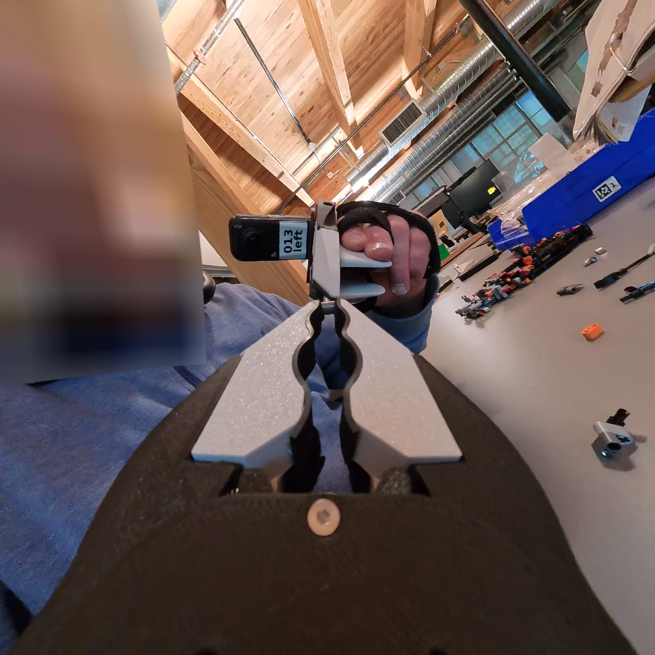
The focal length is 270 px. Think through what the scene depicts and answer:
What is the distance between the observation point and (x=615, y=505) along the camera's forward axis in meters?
0.140

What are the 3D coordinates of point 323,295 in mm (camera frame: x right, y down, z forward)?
(-2, -20, 169)

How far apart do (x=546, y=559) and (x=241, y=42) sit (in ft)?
12.106

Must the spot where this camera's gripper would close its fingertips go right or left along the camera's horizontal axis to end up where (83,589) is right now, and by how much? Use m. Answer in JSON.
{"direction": "left", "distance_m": 0.040}

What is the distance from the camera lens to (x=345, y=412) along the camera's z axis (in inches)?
2.91

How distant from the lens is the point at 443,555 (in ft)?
0.147

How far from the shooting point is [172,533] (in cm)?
4.7

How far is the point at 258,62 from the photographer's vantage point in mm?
2760

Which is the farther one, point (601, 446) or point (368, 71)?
point (368, 71)

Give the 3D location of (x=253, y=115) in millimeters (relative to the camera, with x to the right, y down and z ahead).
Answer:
(-876, -2506, 3243)

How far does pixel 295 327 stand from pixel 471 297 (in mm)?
687

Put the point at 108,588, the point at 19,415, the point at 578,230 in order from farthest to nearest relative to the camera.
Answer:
the point at 578,230 → the point at 19,415 → the point at 108,588

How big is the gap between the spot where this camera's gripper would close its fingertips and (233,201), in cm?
89.8

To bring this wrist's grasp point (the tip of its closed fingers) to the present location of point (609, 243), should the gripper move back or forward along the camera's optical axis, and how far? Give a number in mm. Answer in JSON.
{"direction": "forward", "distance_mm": 252}

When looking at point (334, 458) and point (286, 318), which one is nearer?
point (334, 458)

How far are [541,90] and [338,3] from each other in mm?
3163

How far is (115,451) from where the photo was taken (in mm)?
209

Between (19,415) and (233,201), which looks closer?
(19,415)

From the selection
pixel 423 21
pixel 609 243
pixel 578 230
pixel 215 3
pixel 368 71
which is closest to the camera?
pixel 609 243

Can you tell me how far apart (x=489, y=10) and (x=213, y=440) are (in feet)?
5.004

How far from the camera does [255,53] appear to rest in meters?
2.587

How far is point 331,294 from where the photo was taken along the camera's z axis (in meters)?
0.160

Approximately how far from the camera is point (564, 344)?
277 mm

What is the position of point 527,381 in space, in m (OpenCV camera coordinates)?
(0.194, 0.052, 0.266)

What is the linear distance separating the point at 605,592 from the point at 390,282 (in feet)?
0.706

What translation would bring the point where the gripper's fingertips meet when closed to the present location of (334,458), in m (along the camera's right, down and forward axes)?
(0.006, 0.145, 0.120)

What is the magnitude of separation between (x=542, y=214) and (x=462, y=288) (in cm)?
30.2
